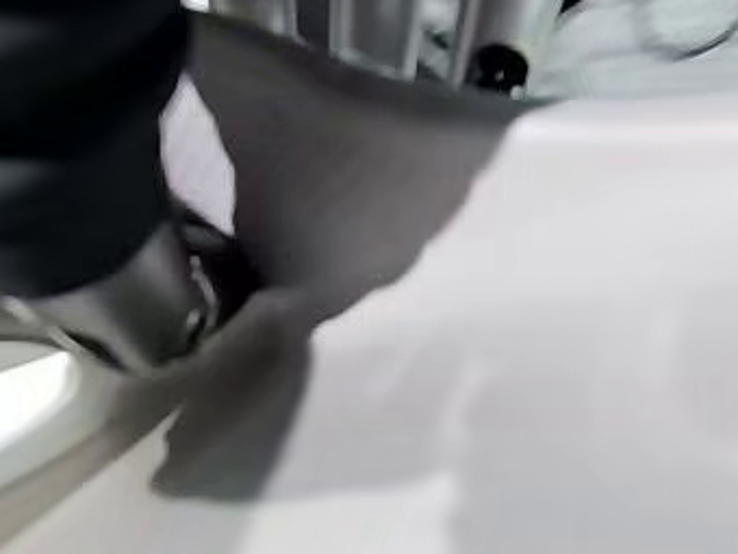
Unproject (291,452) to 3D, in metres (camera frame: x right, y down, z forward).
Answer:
(-0.011, 0.025, 0.100)

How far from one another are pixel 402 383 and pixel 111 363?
0.138 ft

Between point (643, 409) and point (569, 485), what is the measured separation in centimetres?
1.5

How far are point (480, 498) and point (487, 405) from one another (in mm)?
14

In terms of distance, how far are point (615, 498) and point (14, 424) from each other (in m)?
0.08

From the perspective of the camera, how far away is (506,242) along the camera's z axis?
110 millimetres

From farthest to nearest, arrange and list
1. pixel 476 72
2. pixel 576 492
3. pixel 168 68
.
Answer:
pixel 476 72 → pixel 576 492 → pixel 168 68

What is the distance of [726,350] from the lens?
9.6 centimetres

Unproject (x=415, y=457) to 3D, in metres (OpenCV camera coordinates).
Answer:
(0.006, 0.025, 0.096)

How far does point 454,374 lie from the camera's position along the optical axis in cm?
10.3

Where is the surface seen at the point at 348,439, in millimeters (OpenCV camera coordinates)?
(-3, 23, 100)

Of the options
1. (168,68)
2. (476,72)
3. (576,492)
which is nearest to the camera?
(168,68)

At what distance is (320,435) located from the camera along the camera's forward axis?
0.10 metres

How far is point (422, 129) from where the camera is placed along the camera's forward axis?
0.11 meters

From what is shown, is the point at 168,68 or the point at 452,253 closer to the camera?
the point at 168,68

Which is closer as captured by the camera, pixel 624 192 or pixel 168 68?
pixel 168 68

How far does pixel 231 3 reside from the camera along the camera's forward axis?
0.370 ft

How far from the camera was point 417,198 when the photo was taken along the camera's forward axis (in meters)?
0.11

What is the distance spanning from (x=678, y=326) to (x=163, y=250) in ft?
0.23

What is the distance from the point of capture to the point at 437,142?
10.8cm

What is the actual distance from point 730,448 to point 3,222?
0.09 meters

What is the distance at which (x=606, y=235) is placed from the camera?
0.352 feet
